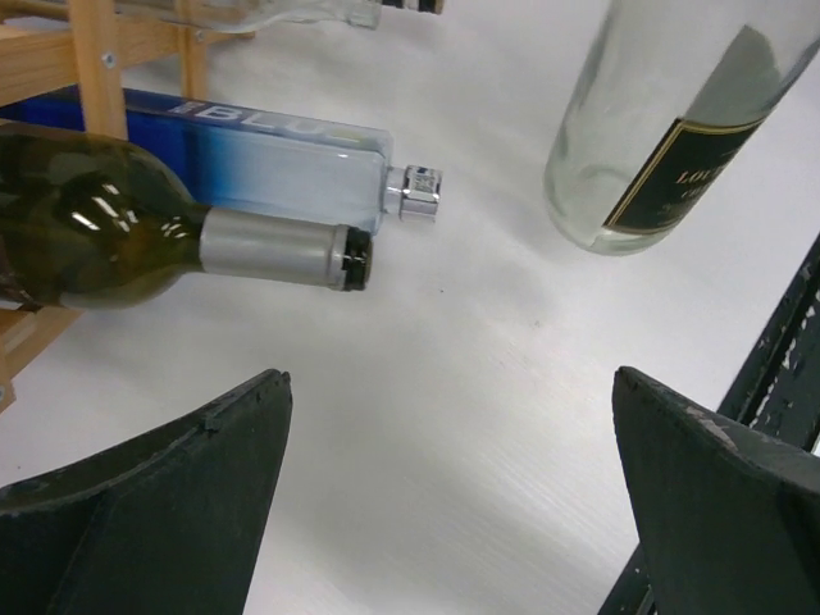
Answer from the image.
<question>Against the green wine bottle located at column 90, row 223, is the wine rack located at column 0, row 63 down or up in the picture?</question>
<answer>Up</answer>
<question>Which side should the wine rack located at column 0, row 63 be moved toward, right or left in this photo, to come in line with the gripper?</question>
<answer>Right</answer>
<question>What sideways direction in this view does the green wine bottle located at column 90, row 223 need to be moved for it to be in line with the gripper?</question>
<answer>Right</answer>
